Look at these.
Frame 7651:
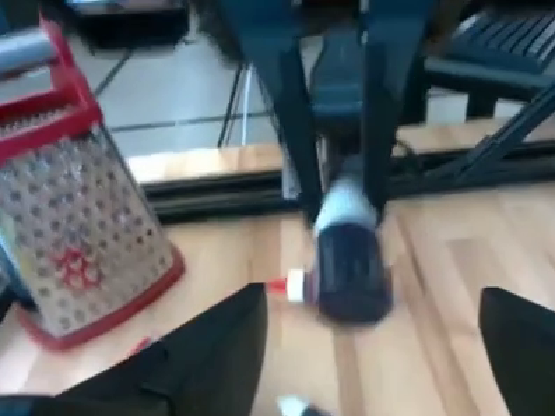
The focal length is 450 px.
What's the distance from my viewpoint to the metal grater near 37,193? about 368 mm
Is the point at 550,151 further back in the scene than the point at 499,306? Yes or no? yes
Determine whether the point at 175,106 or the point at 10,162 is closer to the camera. the point at 10,162
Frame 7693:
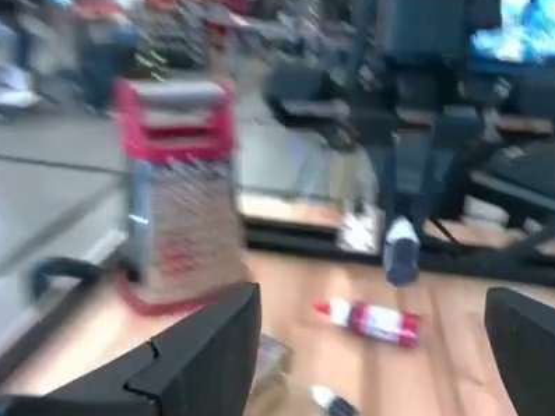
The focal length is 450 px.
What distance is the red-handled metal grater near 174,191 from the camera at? about 489 mm
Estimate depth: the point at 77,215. about 2543 mm
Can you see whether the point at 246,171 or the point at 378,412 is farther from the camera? the point at 246,171
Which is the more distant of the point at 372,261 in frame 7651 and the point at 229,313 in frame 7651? the point at 372,261 in frame 7651
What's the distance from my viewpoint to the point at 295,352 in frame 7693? about 474 mm
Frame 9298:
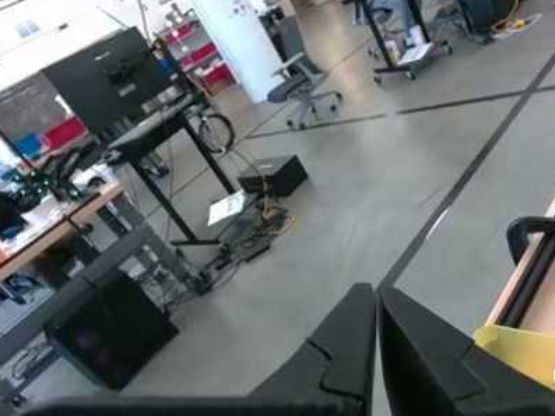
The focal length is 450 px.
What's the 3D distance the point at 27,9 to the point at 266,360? about 4643 mm
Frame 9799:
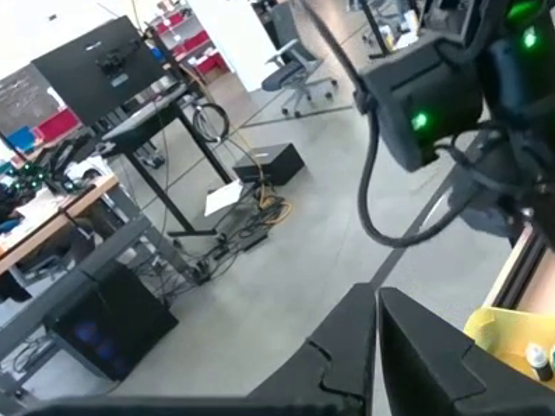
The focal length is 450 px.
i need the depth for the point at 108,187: about 2777 mm
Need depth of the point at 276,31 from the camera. about 4579 mm
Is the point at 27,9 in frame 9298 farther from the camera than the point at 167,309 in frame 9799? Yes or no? yes
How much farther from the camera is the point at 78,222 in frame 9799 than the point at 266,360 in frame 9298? 628 mm
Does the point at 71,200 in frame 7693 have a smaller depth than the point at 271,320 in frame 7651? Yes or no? no
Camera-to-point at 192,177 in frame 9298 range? about 4959 mm
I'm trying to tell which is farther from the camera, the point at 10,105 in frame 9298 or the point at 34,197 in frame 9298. the point at 10,105 in frame 9298
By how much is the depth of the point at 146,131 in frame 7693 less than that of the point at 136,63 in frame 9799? 2550 mm
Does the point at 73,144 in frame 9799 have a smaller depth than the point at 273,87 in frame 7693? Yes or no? no
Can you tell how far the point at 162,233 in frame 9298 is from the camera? about 3793 mm
